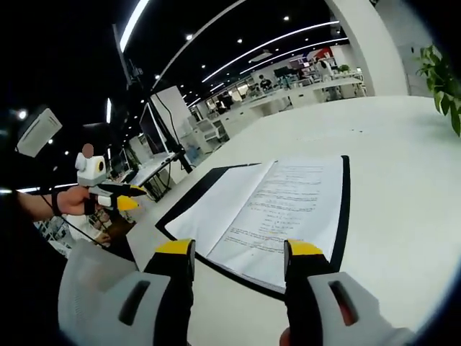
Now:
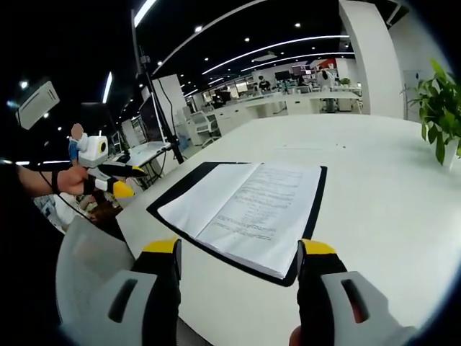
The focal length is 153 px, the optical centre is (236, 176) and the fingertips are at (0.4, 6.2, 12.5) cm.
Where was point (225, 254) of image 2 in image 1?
[243, 276]
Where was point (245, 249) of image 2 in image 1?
[265, 269]
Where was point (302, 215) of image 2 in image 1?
[330, 217]
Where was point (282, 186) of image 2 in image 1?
[303, 184]
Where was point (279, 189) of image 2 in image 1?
[299, 188]
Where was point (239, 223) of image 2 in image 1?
[256, 236]
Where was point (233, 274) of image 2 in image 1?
[254, 300]
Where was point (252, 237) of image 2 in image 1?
[273, 252]
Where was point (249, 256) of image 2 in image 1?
[271, 278]
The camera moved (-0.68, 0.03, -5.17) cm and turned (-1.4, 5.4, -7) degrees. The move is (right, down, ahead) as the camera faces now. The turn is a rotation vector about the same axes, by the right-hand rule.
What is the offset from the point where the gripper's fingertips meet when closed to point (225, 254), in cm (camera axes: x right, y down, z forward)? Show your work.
Match in image 1: (243, 276)
Lens distortion: too large to triangulate
Depth by eye ~ 22.8 cm
Right of the camera ~ -1.7 cm
Down from the camera ~ 12.8 cm
Offset = (right, down, depth) - fingertips = (-1.7, 12.8, 22.8) - (0.4, 6.2, 12.5) = (-2.1, 6.6, 10.3) cm
If I closed now, would that point be between the fingertips? no
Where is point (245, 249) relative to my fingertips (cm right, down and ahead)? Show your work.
Match in image 1: (265, 269)
Lens distortion: too large to triangulate
Depth by eye ~ 22.3 cm
Right of the camera ~ 1.4 cm
Down from the camera ~ 11.6 cm
Offset = (right, down, depth) - fingertips = (1.4, 11.6, 22.3) - (0.4, 6.2, 12.5) = (1.0, 5.4, 9.8) cm
If I closed now, would that point be between the fingertips? no
